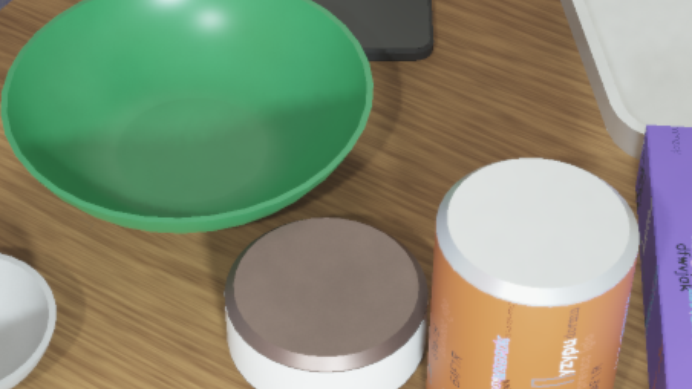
Say how much deeper the surface at [418, 242] sits than the surface at [437, 374]. Reply in plain English.
Depth-wise, the surface at [418, 242] exceeds the surface at [437, 374] by 10.0 centimeters.
Is the surface at [302, 112] nearer the camera than the surface at [329, 311], or is it the reverse? Reply in plain English.
In the depth comparison of the surface at [302, 112] and the surface at [329, 311], the closer one is the surface at [329, 311].
Give me the depth of the surface at [187, 11]. Reply in plain English.
From the lens, the surface at [187, 11] is about 81.6 centimeters away.
The surface at [418, 242] to the surface at [329, 311], how far? Reply in plain English.
distance from the surface at [418, 242] to the surface at [329, 311] is roughly 8.9 centimeters
what depth is the surface at [294, 124] at
Reply in plain English.
The distance from the camera to the surface at [294, 124] is 78.8 centimeters.
How far is the surface at [124, 153] from me, looking through this camera? Reply in plain English.
The distance between the lens and the surface at [124, 153] is 77.8 centimeters.
Please compute the straight-line distance between the surface at [294, 124] and the surface at [302, 112]. Reply in plain English.
The real-world distance between the surface at [294, 124] and the surface at [302, 112] is approximately 0.7 centimeters.
What distance is there between the surface at [124, 153] and the surface at [437, 374]? Reply in plain English.
A straight line from the surface at [124, 153] to the surface at [437, 374] would be 21.5 centimeters long.
